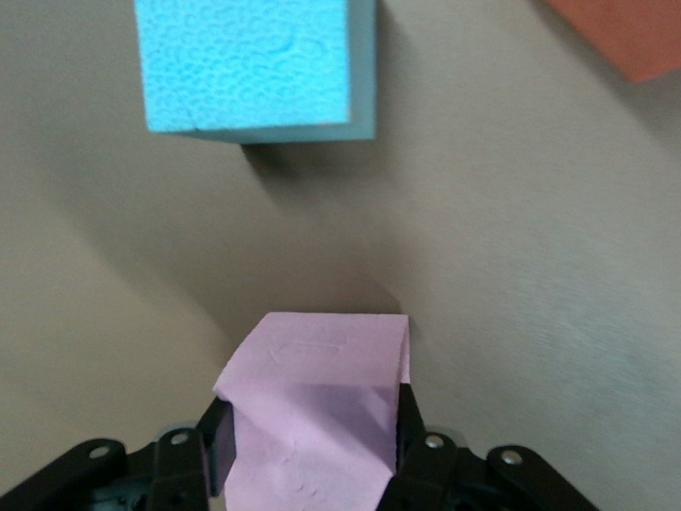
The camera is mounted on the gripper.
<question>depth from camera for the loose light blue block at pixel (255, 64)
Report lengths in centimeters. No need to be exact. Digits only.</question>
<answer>11</answer>
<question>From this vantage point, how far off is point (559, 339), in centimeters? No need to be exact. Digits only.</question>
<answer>18</answer>
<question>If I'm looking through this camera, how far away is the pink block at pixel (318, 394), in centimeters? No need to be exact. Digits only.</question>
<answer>13</answer>
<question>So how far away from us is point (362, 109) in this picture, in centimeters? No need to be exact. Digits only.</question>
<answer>13</answer>
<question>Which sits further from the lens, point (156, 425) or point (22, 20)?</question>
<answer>point (156, 425)</answer>
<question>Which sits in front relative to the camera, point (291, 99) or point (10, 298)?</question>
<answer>point (291, 99)</answer>
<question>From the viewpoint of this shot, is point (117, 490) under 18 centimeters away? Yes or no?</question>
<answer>Yes.</answer>
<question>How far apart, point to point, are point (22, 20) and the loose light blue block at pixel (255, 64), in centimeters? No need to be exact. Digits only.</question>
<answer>14</answer>
